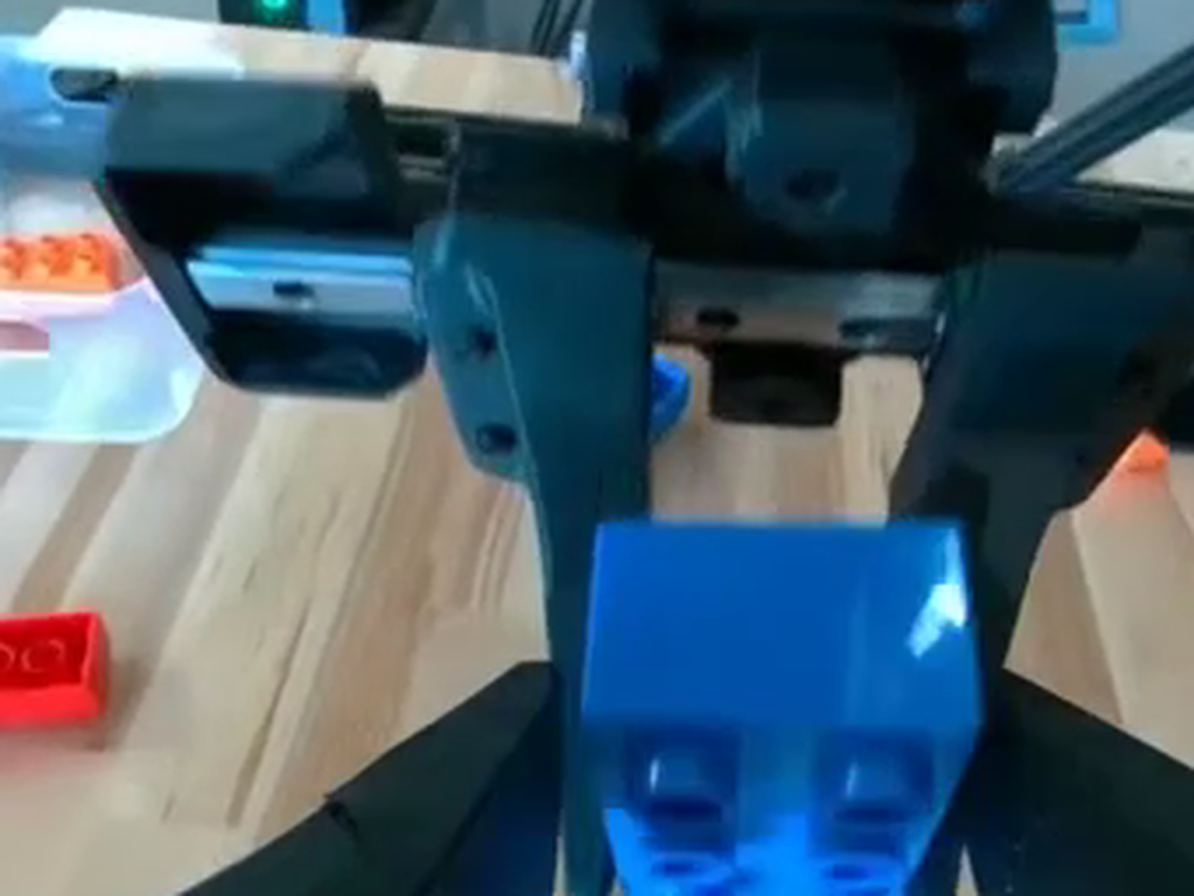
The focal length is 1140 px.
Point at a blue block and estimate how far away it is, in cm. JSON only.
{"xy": [768, 708], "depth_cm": 8.6}
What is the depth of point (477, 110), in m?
0.667
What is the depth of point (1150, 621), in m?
0.461
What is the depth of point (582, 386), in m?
0.140
